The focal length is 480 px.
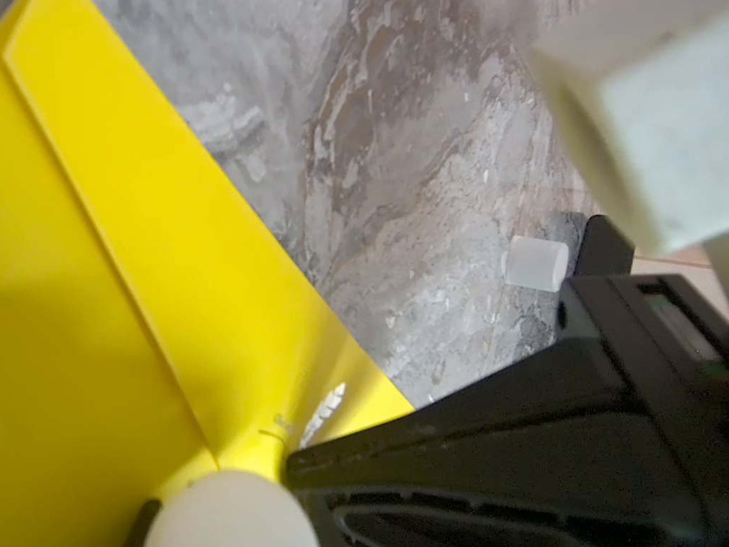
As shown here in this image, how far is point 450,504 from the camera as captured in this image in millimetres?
116

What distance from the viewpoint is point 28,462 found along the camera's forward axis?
65 millimetres

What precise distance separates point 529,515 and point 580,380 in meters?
0.030

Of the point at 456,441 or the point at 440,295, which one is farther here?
the point at 440,295

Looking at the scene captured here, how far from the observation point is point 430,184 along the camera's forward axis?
188mm

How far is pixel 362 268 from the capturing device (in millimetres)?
154

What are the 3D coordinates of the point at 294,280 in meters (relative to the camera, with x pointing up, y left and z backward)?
(-0.002, 0.018, -0.119)

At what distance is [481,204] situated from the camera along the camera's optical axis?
0.798ft

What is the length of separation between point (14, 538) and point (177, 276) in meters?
0.047

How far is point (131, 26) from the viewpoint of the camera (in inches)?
2.75

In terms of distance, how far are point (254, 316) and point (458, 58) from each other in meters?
0.130

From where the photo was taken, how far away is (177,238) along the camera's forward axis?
0.084 meters

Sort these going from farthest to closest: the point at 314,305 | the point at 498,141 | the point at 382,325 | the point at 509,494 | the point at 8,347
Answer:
the point at 498,141 → the point at 382,325 → the point at 314,305 → the point at 509,494 → the point at 8,347

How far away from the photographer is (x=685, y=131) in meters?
0.069

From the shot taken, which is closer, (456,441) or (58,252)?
(58,252)

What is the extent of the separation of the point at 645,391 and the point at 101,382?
106 mm

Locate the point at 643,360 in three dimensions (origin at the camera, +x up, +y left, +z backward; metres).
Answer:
(-0.017, -0.056, -0.124)
